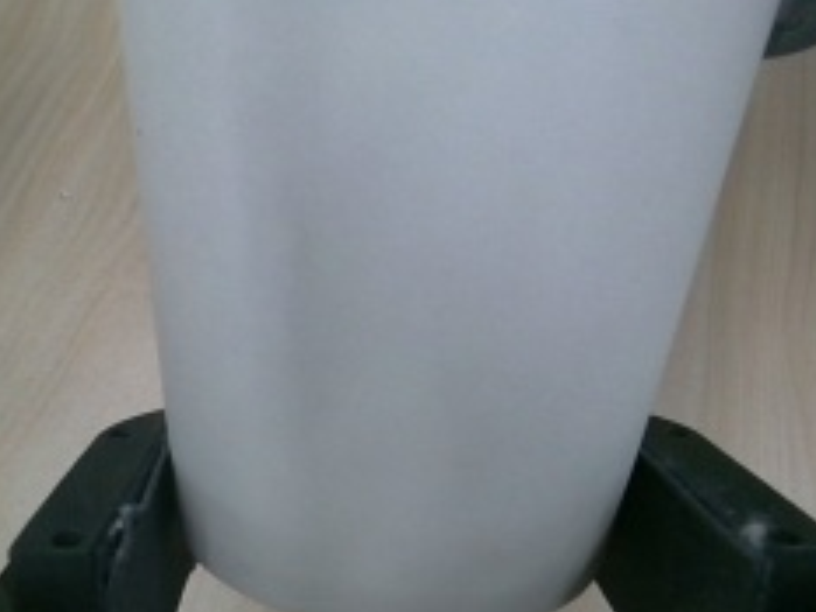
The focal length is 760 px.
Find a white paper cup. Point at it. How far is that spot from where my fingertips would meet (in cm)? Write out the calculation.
Where the fingertips would meet: at (384, 466), depth ≈ 11.4 cm
White paper cup: at (436, 162), depth ≈ 5.4 cm
Forward = object depth - fingertip depth = 5.4 - 11.4 = -6.0 cm
Right of the fingertips ≈ -0.1 cm
Down from the fingertips ≈ -2.6 cm
Distance = √(forward² + right² + down²) = √((-6.0)² + (-0.1)² + (-2.6)²) = 6.5 cm
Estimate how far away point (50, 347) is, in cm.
18.4
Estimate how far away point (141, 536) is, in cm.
7.8
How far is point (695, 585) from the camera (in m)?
0.078
